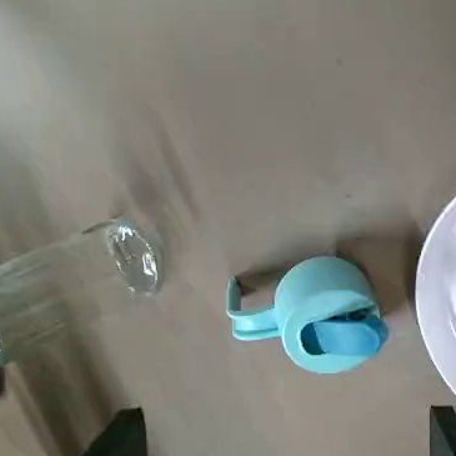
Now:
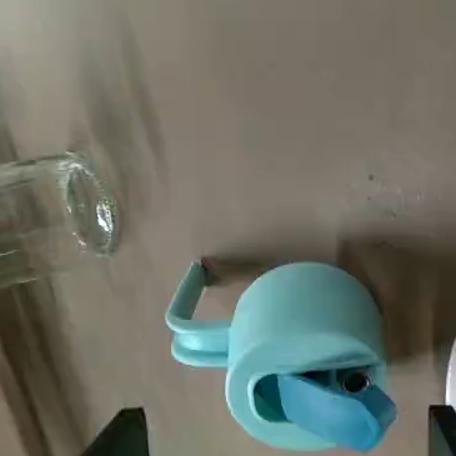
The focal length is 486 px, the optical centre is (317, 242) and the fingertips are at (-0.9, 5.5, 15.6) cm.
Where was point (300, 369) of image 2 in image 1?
[327, 317]
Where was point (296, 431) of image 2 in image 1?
[331, 357]
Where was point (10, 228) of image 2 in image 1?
[64, 291]
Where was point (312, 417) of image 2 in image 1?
[339, 344]
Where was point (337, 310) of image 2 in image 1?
[341, 279]
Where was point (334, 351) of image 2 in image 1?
[345, 303]
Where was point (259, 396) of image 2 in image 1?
[303, 342]
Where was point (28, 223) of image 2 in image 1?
[80, 284]
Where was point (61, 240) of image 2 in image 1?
[111, 290]
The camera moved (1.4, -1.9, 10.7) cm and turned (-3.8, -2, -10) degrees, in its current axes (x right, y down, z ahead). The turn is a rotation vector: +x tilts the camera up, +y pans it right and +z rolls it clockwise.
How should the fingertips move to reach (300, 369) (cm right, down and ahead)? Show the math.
Same point in image 1: (327, 317)
Lens distortion: small
With the camera's turn undone = (327, 317) rotated by (3.8, 2, 10) degrees = (333, 287)
Disparity in y = 287 - 369 = -82 px
Pixels from centre = 287 - 242 = 45 px
Depth = (focal length * move down - pixels from centre * move ahead) / disparity = (486 * (-1.9) - 45 * 10.7) / (-82) = (-923.4 - 481.5) / (-82) = -1404.9 / (-82) = 17.1 cm
Right of the camera = (x - centre x) * depth / focal length = (300 - 317) * 17.1 / 486 = -0.6 cm
Down from the camera = (y - centre y) * depth / focal length = (369 - 242) * 17.1 / 486 = 4.5 cm
Offset = (right, down, depth) - fingertips = (-0.6, 4.5, 17.1) - (-0.9, 5.5, 15.6) = (0.3, -1.0, 1.5) cm
If I closed now, would that point be between the fingertips? no
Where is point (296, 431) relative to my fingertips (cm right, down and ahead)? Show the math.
Same point in image 1: (331, 357)
Lens distortion: small
With the camera's turn undone = (331, 357) rotated by (3.8, 2, 10) degrees = (330, 326)
Disparity in y = 326 - 431 = -105 px
Pixels from centre = 326 - 242 = 84 px
Depth = (focal length * move down - pixels from centre * move ahead) / disparity = (486 * (-1.9) - 84 * 10.7) / (-105) = (-923.4 - 898.8) / (-105) = -1822.2 / (-105) = 17.4 cm
Right of the camera = (x - centre x) * depth / focal length = (296 - 317) * 17.4 / 486 = -0.8 cm
Down from the camera = (y - centre y) * depth / focal length = (431 - 242) * 17.4 / 486 = 6.8 cm
Offset = (right, down, depth) - fingertips = (-0.8, 6.8, 17.4) - (-0.9, 5.5, 15.6) = (0.1, 1.3, 1.8) cm
If I closed now, would that point be between the fingertips? no
